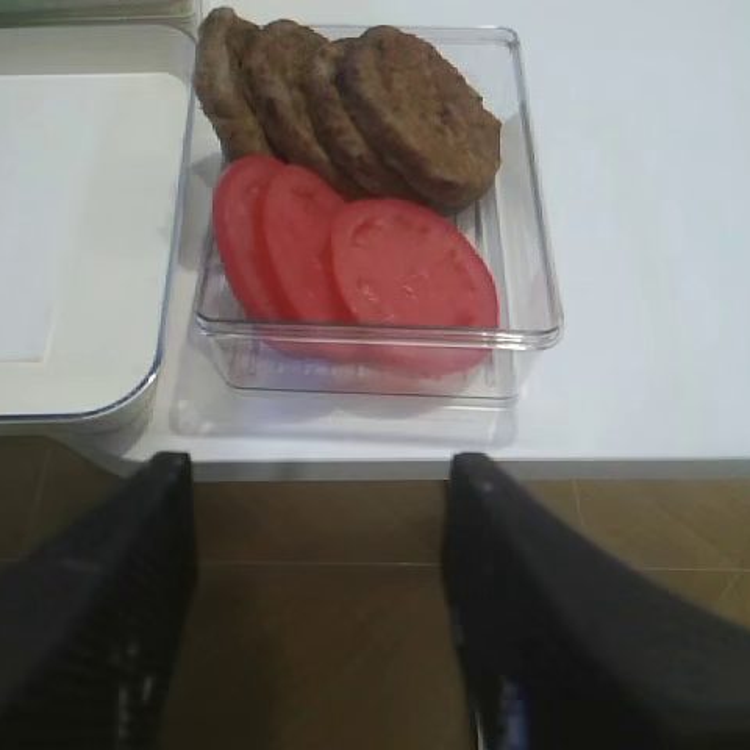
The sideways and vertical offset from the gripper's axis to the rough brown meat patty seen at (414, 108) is 4.3 cm right and 4.3 cm up.
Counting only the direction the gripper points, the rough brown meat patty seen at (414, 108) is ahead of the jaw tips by 25.2 cm.
